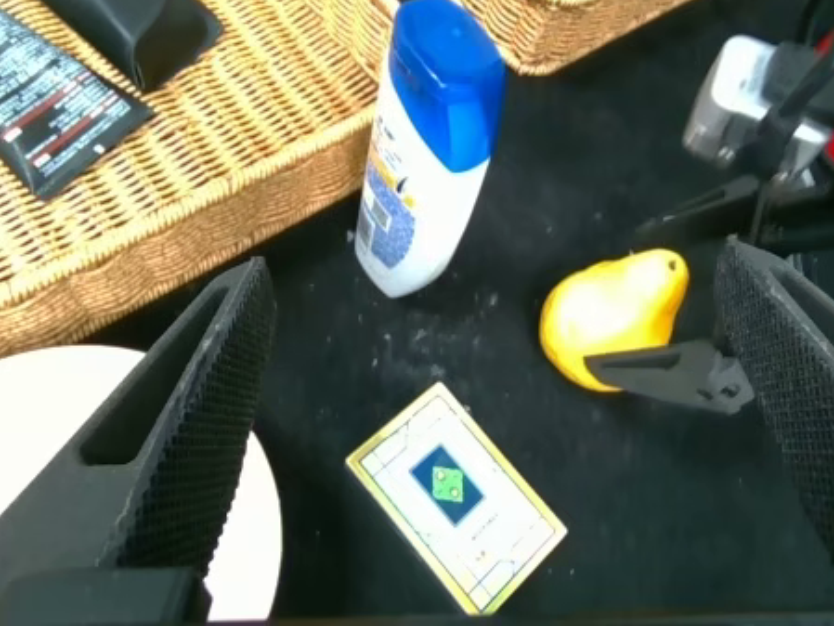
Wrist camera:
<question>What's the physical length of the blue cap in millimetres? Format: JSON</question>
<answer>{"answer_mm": 59}</answer>
